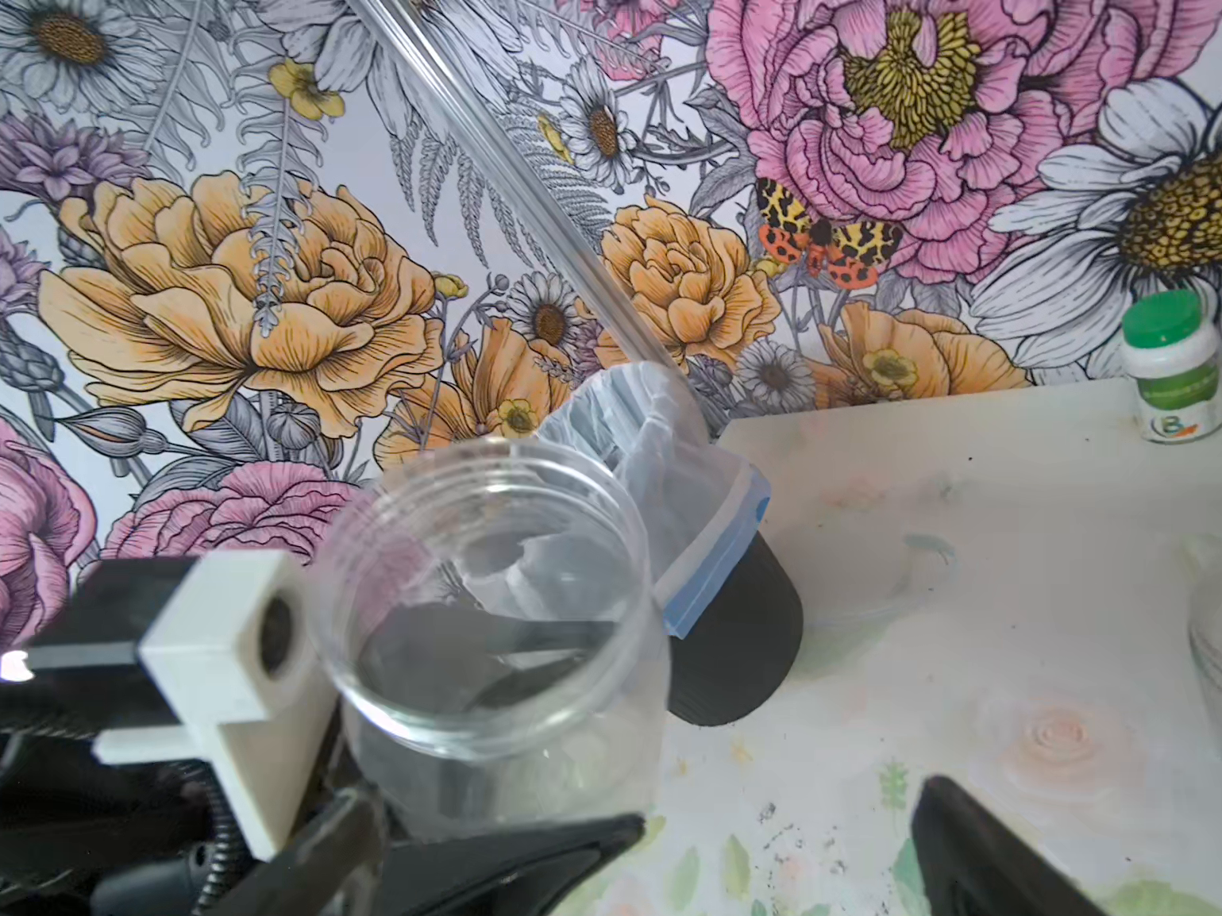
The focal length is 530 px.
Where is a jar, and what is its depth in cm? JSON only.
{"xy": [1168, 352], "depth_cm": 36.6}
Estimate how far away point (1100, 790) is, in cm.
32.0
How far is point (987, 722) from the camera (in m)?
0.379
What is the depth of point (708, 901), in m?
0.425
